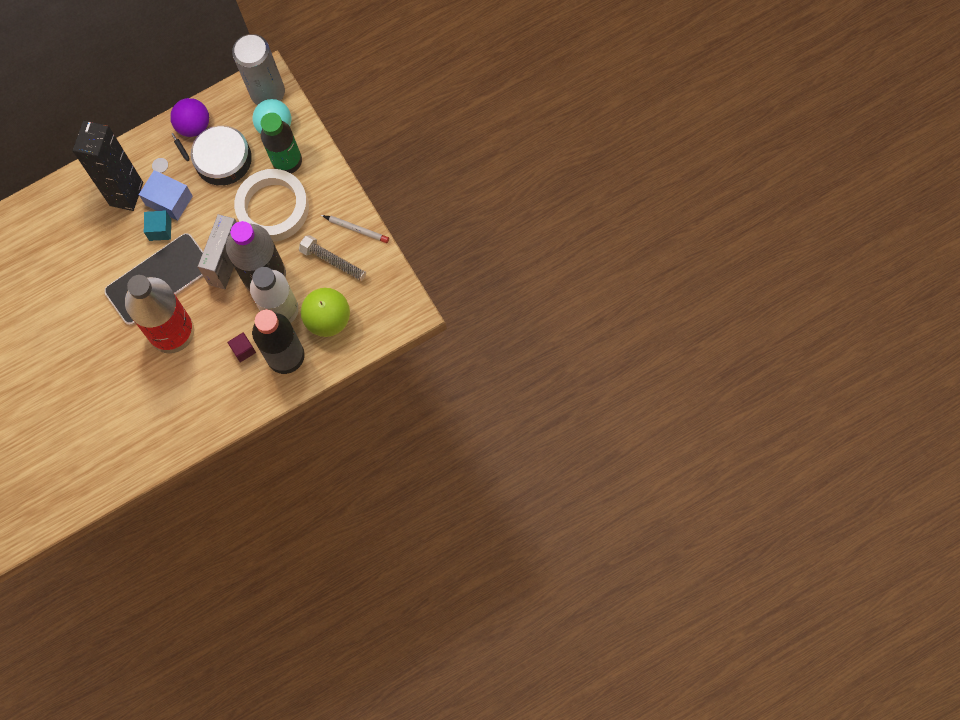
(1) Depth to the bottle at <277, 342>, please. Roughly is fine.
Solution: It's about 2.4m away.
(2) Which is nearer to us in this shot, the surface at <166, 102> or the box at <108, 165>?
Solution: The box at <108, 165> is the nearer one.
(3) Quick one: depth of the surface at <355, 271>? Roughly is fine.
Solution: Maybe 2.5m.
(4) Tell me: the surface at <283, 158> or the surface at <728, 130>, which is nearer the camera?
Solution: The surface at <283, 158> is nearer.
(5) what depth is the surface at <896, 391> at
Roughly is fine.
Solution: 3.1m, roughly.
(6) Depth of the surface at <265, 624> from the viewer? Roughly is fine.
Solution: The surface at <265, 624> sits about 3.1m away.
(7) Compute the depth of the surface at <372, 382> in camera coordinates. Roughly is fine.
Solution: Close to 3.2m.
